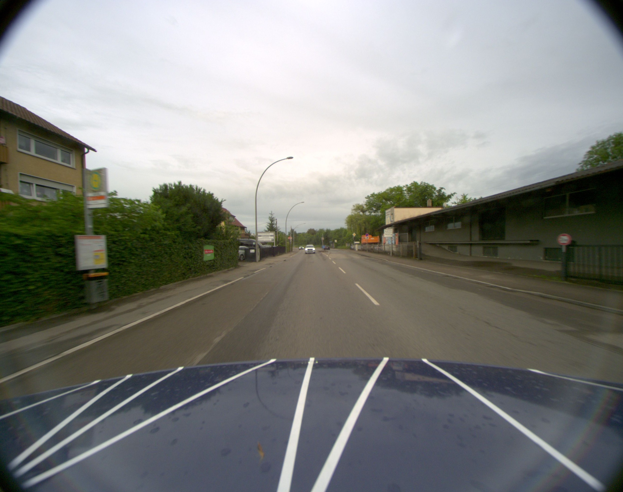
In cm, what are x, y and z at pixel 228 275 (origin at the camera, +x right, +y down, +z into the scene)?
(-484, 154, 1258)

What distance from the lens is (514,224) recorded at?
15.6 meters

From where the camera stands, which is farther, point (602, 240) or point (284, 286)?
point (602, 240)

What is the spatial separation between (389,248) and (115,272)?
95.9 feet

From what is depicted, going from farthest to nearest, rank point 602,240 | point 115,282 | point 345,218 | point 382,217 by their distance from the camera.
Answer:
point 345,218 → point 382,217 → point 602,240 → point 115,282

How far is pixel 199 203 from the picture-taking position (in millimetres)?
10633

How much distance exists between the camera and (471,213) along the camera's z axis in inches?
714

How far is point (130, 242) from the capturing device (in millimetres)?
6817

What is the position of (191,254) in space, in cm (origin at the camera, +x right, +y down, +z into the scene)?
(-558, 29, 1007)

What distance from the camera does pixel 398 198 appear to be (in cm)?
4629

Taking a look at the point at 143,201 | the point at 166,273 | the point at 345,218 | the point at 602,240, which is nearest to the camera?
the point at 166,273

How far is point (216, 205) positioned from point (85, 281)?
7.67m

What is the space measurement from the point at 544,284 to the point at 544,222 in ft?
26.6

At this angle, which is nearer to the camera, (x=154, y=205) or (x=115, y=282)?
(x=115, y=282)

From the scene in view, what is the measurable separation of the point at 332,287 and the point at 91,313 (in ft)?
23.0

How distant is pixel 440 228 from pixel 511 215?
940 cm

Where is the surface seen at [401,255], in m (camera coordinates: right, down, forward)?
(9.45, 0.77, 23.27)

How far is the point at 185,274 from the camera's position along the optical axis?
31.9 feet

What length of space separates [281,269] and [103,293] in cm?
1057

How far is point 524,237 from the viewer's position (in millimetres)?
14804

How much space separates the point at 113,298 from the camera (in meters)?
6.27

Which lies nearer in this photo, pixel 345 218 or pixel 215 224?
pixel 215 224

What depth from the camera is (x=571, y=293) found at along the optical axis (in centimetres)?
710
